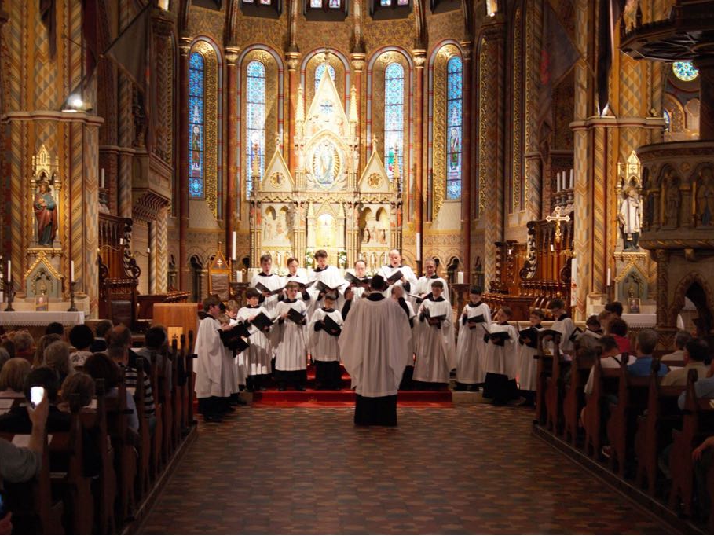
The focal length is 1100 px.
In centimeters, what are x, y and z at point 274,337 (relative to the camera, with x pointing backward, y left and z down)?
(-1550, 116, 98)

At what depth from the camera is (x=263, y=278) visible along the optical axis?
16899mm

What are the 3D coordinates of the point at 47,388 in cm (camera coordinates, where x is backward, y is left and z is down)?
(-627, 176, 69)

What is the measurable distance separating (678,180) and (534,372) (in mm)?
3358

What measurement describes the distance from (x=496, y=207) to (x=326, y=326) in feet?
44.3

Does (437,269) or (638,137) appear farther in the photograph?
(437,269)

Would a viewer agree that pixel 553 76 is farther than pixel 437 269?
No

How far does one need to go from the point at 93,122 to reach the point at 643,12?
8.98m

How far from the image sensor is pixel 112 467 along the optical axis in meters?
7.16

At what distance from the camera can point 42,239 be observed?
1746 centimetres

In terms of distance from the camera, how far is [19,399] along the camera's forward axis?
6429mm

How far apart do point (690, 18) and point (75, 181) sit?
34.0ft

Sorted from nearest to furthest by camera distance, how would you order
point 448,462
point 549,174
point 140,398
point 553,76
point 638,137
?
point 140,398 < point 448,462 < point 553,76 < point 638,137 < point 549,174

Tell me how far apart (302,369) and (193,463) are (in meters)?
5.31

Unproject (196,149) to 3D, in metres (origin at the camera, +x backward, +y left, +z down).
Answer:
(-31.31, 4.55, -3.36)

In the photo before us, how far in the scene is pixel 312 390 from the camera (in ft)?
50.5

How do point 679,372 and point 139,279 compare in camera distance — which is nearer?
point 679,372

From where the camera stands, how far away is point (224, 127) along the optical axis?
31.7 meters

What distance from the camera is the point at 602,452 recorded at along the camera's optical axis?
9.72 meters

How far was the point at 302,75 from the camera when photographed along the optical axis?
32.5m

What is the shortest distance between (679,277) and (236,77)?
2066cm

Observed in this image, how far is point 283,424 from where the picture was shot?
12802 millimetres

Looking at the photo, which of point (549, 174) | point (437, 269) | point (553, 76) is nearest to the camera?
point (553, 76)
